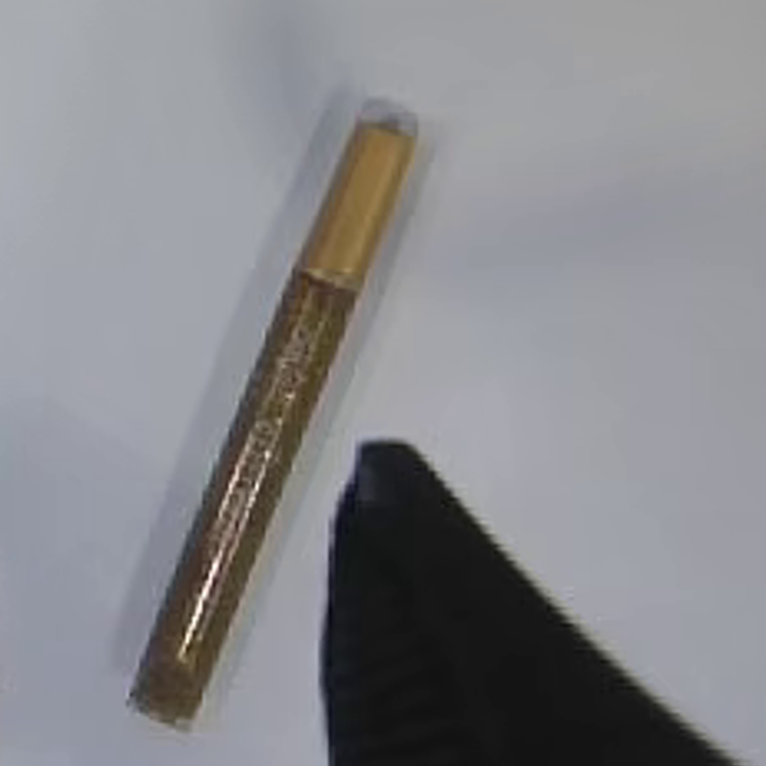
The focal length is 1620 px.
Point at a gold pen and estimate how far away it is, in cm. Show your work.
Position in the image: (293, 366)
Opposite edges: (155, 719), (391, 113)
Size in the image = √((391 − 155)² + (719 − 113)²) = 650 px
Real size ≈ 13.3 cm
Depth = focal length × real size ÷ size in the image = 1620 × 13.3 ÷ 650 = 33.1 cm
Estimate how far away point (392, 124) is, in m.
0.327
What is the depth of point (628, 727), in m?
0.080
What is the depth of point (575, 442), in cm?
32.1
